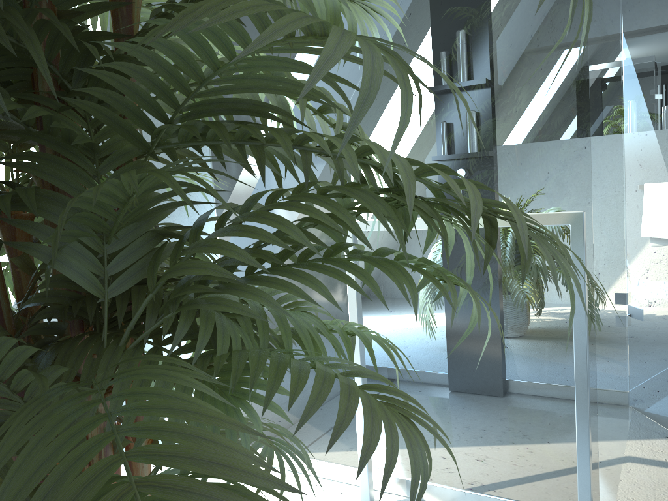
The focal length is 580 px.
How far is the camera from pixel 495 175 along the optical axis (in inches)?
60.2

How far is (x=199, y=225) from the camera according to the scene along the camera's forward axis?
529 mm

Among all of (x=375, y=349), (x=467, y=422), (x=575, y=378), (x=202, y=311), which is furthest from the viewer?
(x=375, y=349)

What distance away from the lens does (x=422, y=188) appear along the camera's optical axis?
5.37 feet

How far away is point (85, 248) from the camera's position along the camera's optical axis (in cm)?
50

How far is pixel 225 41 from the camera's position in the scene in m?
0.39

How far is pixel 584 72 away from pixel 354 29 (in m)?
0.80

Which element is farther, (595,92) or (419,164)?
(595,92)

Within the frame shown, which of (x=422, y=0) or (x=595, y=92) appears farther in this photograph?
(x=595, y=92)

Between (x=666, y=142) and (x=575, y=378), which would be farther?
(x=666, y=142)

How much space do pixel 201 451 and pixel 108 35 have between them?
18.0 inches

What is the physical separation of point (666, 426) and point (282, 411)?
208 cm

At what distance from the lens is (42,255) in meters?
0.48

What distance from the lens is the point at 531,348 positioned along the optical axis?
154 cm

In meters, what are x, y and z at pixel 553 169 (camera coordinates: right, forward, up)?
(0.55, 1.45, 0.20)

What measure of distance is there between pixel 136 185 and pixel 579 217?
1172 millimetres

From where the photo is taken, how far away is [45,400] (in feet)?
1.26

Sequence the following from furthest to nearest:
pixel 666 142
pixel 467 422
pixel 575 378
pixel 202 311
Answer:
pixel 666 142
pixel 467 422
pixel 575 378
pixel 202 311

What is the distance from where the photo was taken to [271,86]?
0.47 meters

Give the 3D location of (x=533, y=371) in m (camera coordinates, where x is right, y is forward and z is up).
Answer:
(0.53, 1.54, -0.32)

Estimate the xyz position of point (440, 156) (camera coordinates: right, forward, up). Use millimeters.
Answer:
(293, 1600, 259)

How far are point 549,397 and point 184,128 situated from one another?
1.34m

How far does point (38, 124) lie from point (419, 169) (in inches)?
14.6
